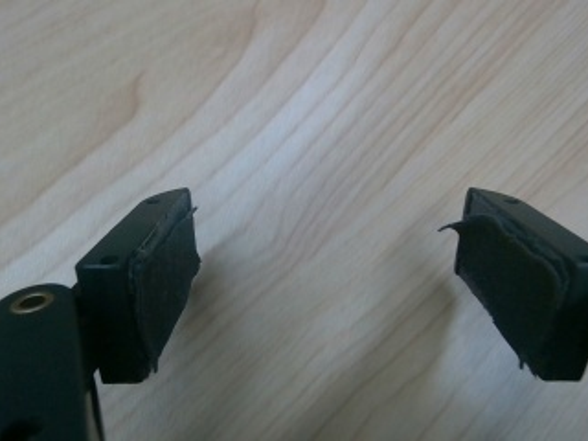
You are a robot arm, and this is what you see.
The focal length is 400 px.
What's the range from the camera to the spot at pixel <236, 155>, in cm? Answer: 12.4
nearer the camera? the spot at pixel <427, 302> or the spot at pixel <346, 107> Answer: spot at pixel <427, 302>
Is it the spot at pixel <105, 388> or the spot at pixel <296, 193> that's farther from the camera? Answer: spot at pixel <296, 193>
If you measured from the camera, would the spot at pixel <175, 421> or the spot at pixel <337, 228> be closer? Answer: spot at pixel <175, 421>
